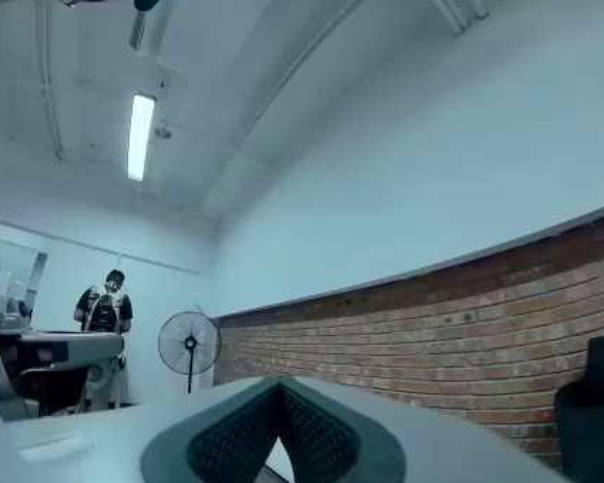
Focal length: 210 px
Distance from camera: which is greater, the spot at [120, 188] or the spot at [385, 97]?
The spot at [120, 188].
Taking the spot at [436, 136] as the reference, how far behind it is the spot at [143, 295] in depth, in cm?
Around 144 cm.
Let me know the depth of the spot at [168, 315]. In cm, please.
Around 265 cm.
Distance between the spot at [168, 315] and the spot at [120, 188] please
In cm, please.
Around 221 cm.
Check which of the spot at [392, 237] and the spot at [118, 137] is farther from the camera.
The spot at [118, 137].
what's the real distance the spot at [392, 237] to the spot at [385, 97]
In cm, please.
Around 113 cm.
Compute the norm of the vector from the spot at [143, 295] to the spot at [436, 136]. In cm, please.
Around 359 cm.
